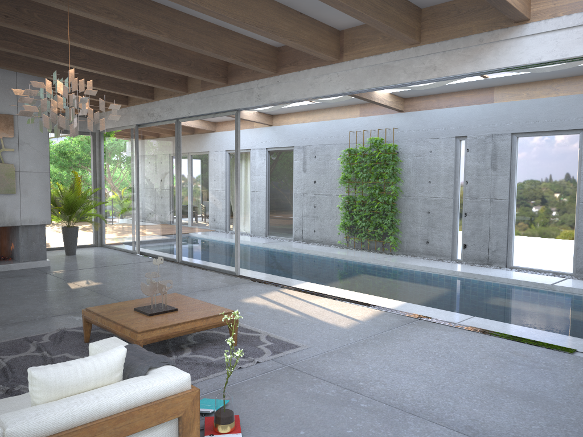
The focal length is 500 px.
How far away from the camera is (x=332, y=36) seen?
20.8ft

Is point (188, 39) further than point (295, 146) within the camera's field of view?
No

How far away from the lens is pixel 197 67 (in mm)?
7732

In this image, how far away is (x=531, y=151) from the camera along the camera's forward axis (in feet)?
29.6

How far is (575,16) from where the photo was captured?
4.51 metres

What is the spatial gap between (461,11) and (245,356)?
13.5 feet

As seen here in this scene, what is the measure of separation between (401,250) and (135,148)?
6.07 m

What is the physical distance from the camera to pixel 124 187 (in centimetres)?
1105

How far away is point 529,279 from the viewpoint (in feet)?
27.3

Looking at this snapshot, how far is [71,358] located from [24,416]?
233 cm

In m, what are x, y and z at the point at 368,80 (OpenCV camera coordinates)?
(0.94, -1.69, 6.18)

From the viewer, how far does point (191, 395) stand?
2.81 meters

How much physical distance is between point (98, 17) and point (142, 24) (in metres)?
0.50

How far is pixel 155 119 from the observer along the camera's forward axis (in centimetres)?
985

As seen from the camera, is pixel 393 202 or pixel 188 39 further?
pixel 393 202

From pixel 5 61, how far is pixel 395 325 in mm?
7174

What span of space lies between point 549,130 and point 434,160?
224cm

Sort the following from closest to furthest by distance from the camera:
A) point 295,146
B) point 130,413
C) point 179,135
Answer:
point 130,413 < point 179,135 < point 295,146

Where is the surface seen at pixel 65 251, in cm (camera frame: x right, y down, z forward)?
(-471, 70, 1054)

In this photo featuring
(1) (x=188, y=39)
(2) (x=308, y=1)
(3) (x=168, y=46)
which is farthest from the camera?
(3) (x=168, y=46)

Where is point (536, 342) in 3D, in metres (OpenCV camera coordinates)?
(2.44, 1.24, 5.03)

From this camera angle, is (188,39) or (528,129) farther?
(528,129)

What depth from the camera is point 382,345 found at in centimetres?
493
